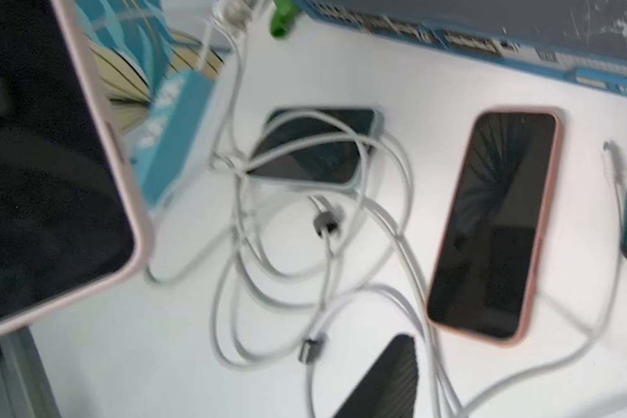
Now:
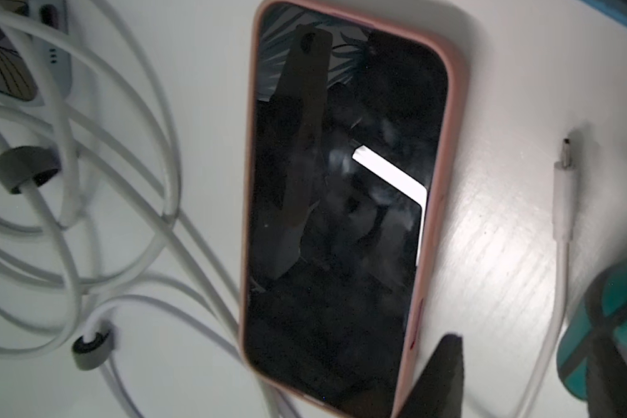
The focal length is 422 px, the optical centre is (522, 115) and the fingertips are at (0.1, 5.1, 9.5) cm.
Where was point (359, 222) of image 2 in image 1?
[509, 199]
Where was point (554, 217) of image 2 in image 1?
[607, 173]
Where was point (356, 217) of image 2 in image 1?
[507, 197]
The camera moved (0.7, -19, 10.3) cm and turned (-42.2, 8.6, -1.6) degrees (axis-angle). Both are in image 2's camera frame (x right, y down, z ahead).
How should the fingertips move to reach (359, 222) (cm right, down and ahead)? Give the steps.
Same point in image 1: (509, 199)
Lens distortion: small
With the camera's turn undone = (509, 199) rotated by (42.2, -8.6, 1.6) degrees = (437, -142)
Parallax in y = -142 − 222 = -364 px
Pixels from centre = -142 − 115 = -257 px
Depth = (focal length × move down − pixels from centre × move ahead) / parallax = (422 × (-19) − (-257) × 10.3) / (-364) = (-8018 − (-2647.1)) / (-364) = -5370.9 / (-364) = 14.8 cm
Right of the camera ≈ -5.7 cm
Down from the camera ≈ 3.5 cm
From the fingertips = (right, down, depth) − fingertips = (-5.7, 3.5, 14.8) − (0.1, 5.1, 9.5) = (-5.8, -1.6, 5.3) cm
Would the fingertips close on that exact spot? no
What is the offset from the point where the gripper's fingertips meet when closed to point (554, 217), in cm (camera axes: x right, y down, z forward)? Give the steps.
Same point in image 1: (607, 173)
Lens distortion: small
With the camera's turn undone = (607, 173) rotated by (42.2, -8.6, 1.6) degrees = (553, -170)
Parallax in y = -170 − 217 = -387 px
Pixels from centre = -170 − 115 = -285 px
Depth = (focal length × move down − pixels from centre × move ahead) / parallax = (422 × (-19) − (-285) × 10.3) / (-387) = (-8018 − (-2935.5)) / (-387) = -5082.5 / (-387) = 13.1 cm
Right of the camera ≈ 1.0 cm
Down from the camera ≈ 3.0 cm
From the fingertips = (right, down, depth) − fingertips = (1.0, 3.0, 13.1) − (0.1, 5.1, 9.5) = (0.9, -2.1, 3.6) cm
Would the fingertips close on that exact spot? no
